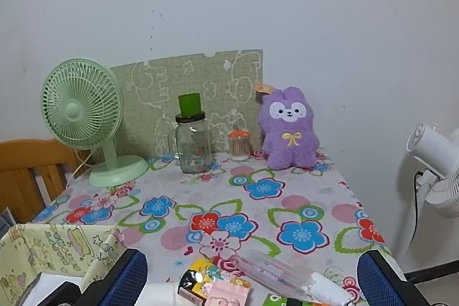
Query: Counting items across the picture from one side, which side, left or right, should you count from for the purple plush to be counted before the green fan?
Result: Right
Query: If the camera image were flipped horizontally, on which side of the purple plush would the green fan appear, right or left?
Result: Right
